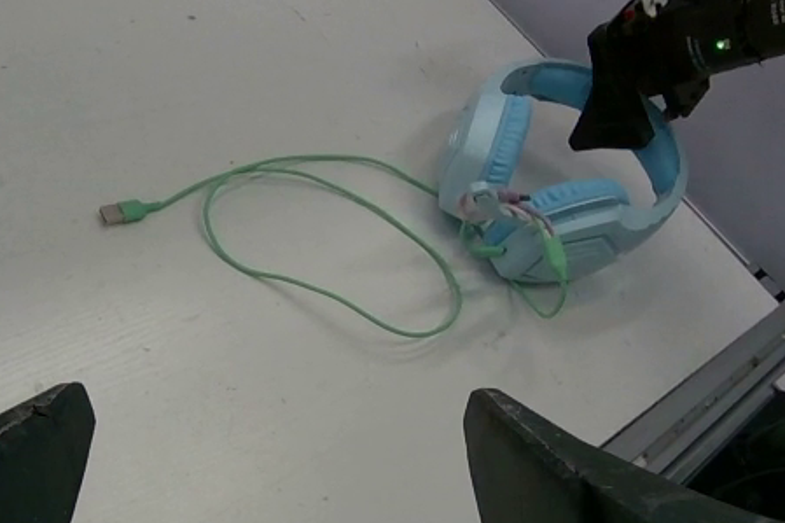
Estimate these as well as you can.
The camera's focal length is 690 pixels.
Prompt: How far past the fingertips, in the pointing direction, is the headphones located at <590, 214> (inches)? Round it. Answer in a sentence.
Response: For the fingertips to be even with the headphones located at <590, 214>, the arm must advance 12 in.

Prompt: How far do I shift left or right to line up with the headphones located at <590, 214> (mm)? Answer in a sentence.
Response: With respect to the gripper tips, the lateral displacement of the headphones located at <590, 214> is 214 mm right.

